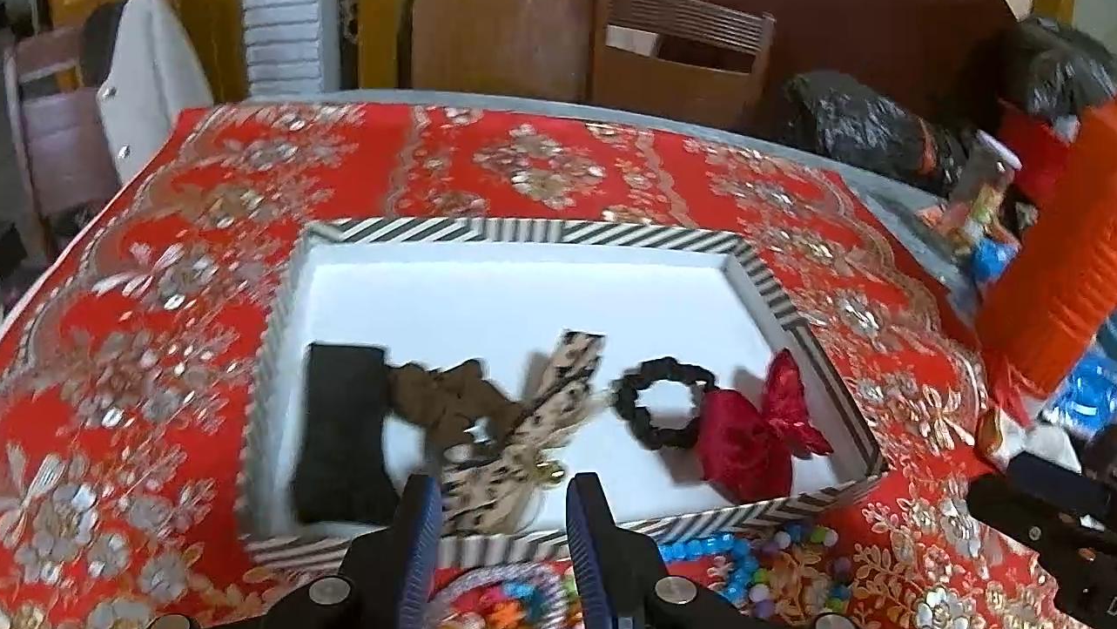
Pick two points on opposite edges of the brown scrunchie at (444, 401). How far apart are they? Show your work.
Real span ≈ 6.4 cm
Edges: (392, 409), (514, 402)
Apparent span = √((514 - 392)² + (409 - 402)²) = 122 px
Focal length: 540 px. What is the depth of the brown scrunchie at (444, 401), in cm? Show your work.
Distance = focal length · real span / apparent span = 540 · 6.4 / 122 = 28.3 cm
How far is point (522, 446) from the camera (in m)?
0.251
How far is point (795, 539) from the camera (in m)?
0.241
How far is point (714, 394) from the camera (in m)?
0.252
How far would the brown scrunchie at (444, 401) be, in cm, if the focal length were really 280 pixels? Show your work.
Distance = focal length · real span / apparent span = 280 · 6.4 / 122 = 14.7 cm
